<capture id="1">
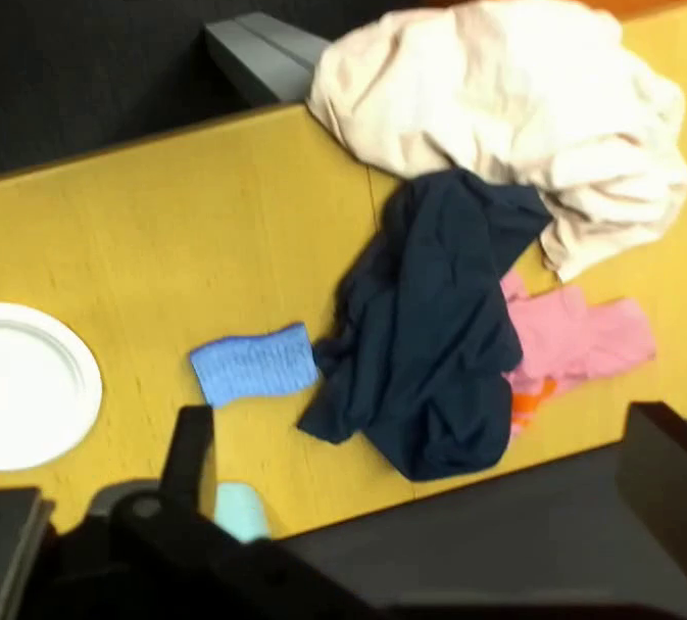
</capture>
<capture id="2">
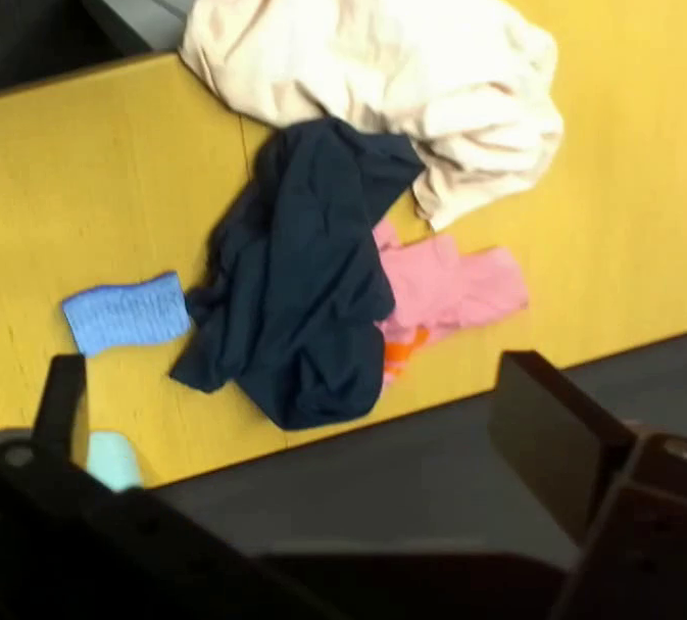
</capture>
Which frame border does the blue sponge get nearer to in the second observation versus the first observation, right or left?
left
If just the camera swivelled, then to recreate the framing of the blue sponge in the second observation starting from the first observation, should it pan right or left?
right
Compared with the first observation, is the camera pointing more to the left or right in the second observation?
right
